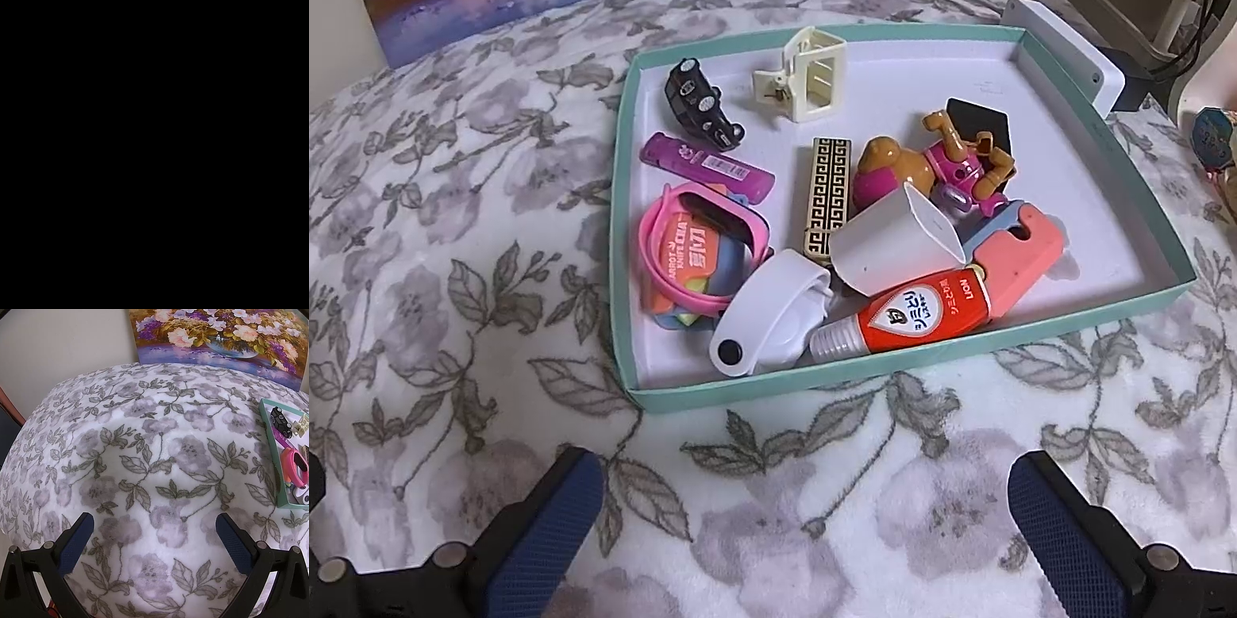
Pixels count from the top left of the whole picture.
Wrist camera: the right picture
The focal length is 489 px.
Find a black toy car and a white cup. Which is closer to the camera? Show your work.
Black toy car: pixel (701, 105), depth ~ 24.6 cm
White cup: pixel (900, 243), depth ~ 18.4 cm
Depths: 18.4 < 24.6
Closer to the camera: white cup
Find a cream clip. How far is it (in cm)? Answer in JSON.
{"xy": [813, 76], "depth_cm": 26.3}
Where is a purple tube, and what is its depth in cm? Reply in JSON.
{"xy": [709, 163], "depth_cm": 25.2}
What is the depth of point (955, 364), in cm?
21.5
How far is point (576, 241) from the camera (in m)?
0.247
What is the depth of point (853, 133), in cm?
27.8
